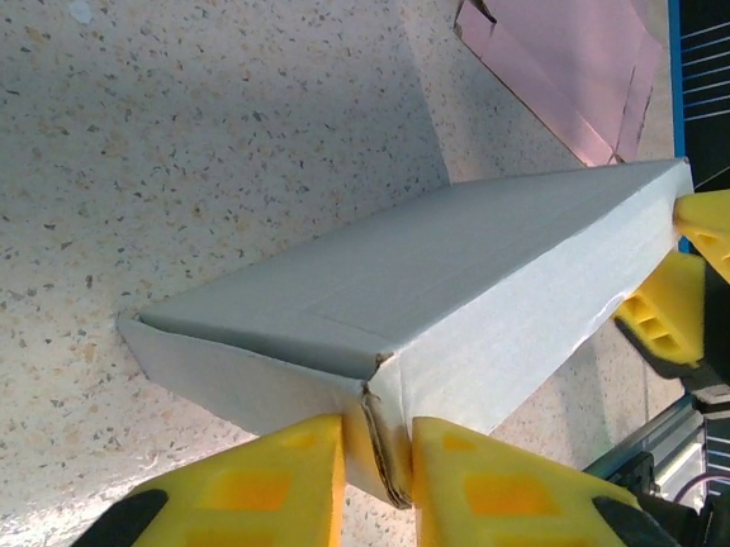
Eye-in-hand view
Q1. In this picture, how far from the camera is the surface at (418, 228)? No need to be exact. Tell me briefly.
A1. About 20cm from the camera.

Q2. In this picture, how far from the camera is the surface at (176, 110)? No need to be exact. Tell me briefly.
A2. About 19cm from the camera.

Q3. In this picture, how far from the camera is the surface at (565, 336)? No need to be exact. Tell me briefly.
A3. About 14cm from the camera.

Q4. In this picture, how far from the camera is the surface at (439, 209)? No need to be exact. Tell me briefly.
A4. About 23cm from the camera.

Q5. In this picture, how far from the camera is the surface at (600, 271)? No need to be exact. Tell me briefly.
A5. About 15cm from the camera.

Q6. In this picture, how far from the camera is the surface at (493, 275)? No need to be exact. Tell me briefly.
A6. About 12cm from the camera.

